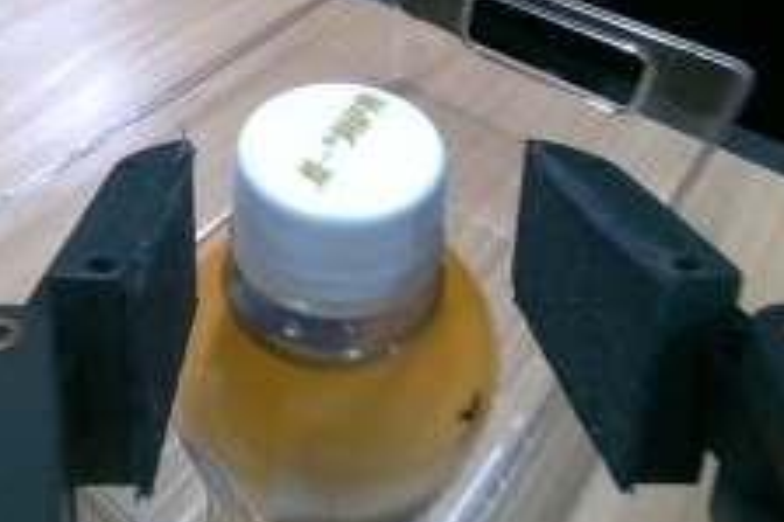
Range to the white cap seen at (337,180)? Roughly 92mm from the viewpoint.
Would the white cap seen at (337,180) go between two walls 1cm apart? no
